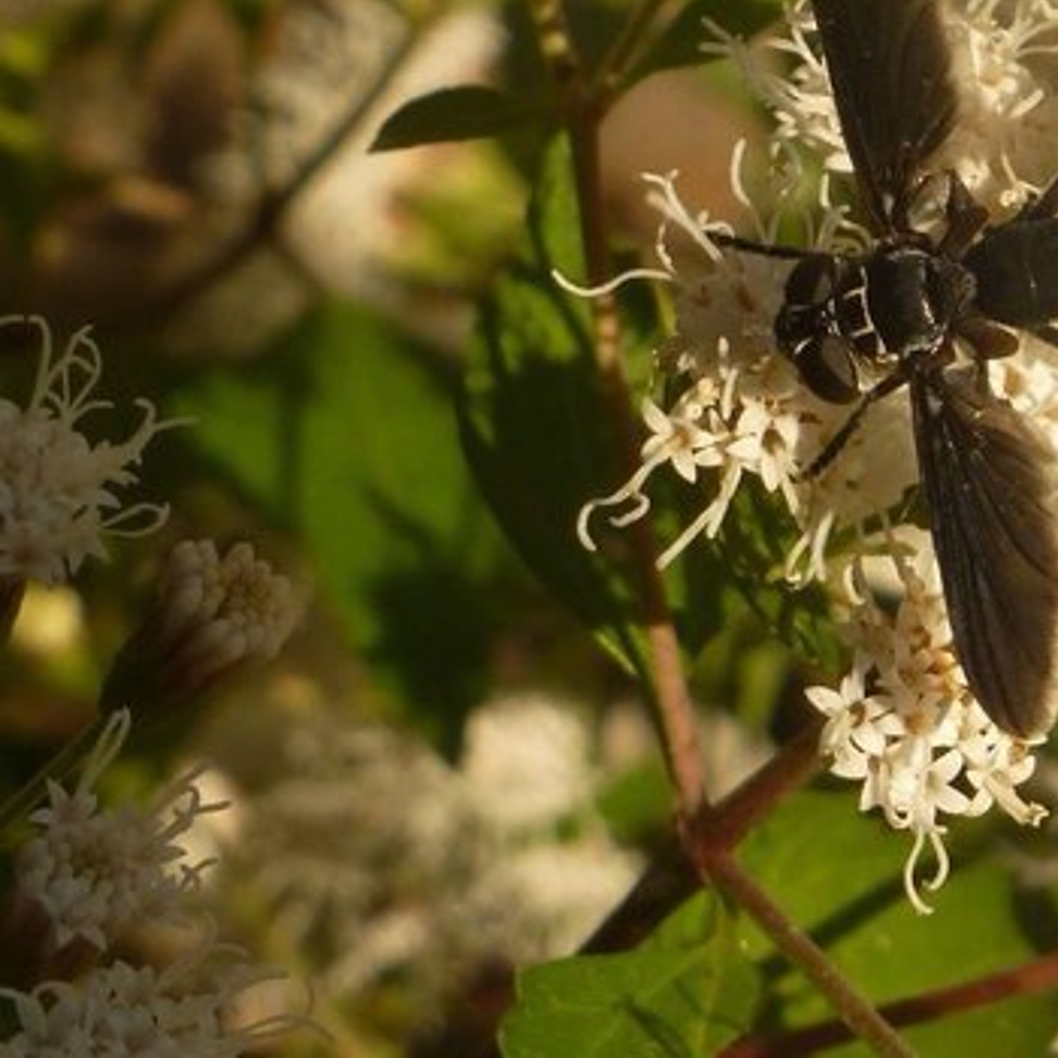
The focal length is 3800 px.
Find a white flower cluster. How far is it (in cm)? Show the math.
Pixel: (430, 844)
Endpoints: (222, 866), (606, 832)
Span in the image = sqrt((606 - 222)^2 + (866 - 832)^2) = 386 px
Actual span: about 1.3 cm
Distance = focal length * actual span / span in the image = 3800 * 1.3 / 386 = 12.8 cm
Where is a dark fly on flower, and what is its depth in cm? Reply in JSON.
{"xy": [962, 306], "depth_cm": 8.9}
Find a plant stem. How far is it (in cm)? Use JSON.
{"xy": [612, 370], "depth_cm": 9.6}
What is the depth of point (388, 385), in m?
0.124
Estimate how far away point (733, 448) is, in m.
0.089
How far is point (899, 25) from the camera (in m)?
0.089
